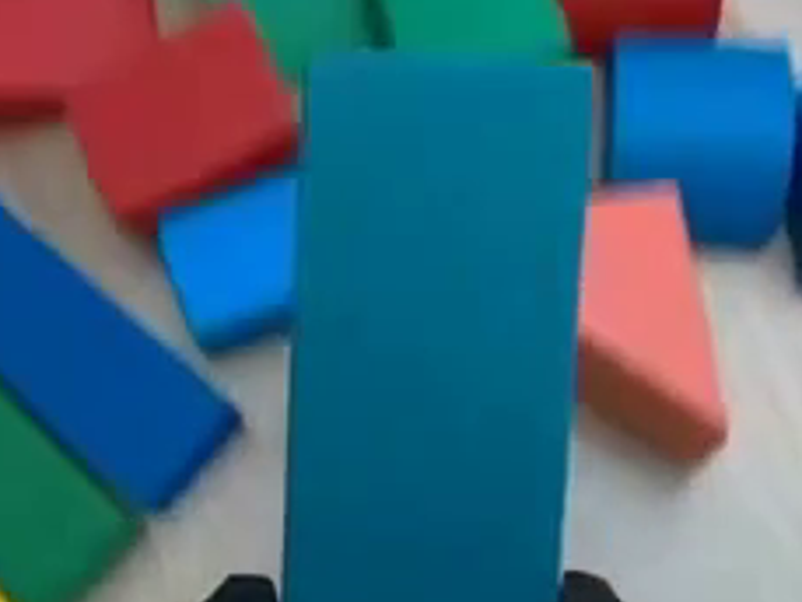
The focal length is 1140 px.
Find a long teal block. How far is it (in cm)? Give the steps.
Position in the image: (425, 418)
Endpoints: (288, 460), (564, 474)
Apparent size = √((564 - 288)² + (474 - 460)²) = 276 px
Real size ≈ 2.4 cm
Distance = focal length × real size / apparent size = 1140 × 2.4 / 276 = 9.9 cm
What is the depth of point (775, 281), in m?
0.205
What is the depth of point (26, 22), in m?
0.223
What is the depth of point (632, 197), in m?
0.182
